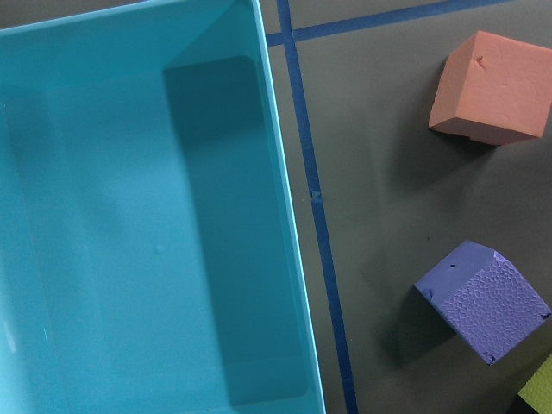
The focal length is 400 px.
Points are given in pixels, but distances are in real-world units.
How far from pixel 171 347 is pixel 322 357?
0.137m

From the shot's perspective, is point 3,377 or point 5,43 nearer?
point 5,43

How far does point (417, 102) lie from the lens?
34.1 cm

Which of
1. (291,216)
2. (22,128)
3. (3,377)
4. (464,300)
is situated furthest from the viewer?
(22,128)

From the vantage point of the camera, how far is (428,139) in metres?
0.343

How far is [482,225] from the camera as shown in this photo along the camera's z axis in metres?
0.348

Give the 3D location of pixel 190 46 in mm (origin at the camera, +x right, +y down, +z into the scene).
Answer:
(-66, -125, 307)

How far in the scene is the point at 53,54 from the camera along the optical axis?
285 mm

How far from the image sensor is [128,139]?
350 millimetres

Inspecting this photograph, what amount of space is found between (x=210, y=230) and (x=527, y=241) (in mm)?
276

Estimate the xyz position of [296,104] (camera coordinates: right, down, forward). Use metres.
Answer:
(0.017, -0.090, 0.344)

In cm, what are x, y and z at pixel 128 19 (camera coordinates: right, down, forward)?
(-9.3, -12.0, 25.2)

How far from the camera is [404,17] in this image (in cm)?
33.6

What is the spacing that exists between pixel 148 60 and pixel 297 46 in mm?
124

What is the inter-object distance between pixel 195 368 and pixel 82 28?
0.287 metres

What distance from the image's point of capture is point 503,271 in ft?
0.960

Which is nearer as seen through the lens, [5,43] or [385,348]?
[5,43]

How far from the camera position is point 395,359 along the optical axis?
0.360 meters

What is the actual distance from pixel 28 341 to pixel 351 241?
0.968 feet

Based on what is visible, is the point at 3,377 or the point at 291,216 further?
the point at 3,377

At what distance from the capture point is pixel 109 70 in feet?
1.083

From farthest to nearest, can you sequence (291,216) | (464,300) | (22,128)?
(22,128)
(464,300)
(291,216)

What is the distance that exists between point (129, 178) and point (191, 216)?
0.063 m
